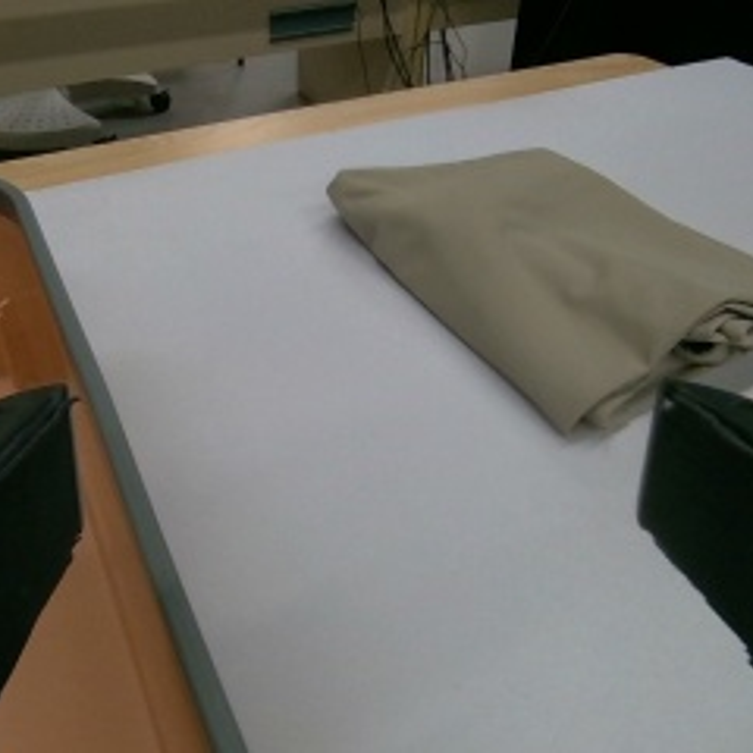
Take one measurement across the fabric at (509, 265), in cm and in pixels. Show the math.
Real span ≈ 19.4 cm
Opposite edges: (338, 176), (699, 365)
Apparent span = √((699 − 338)² + (365 − 176)²) = 407 px
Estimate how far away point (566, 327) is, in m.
0.28
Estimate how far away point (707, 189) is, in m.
0.42
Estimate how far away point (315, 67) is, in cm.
200.6
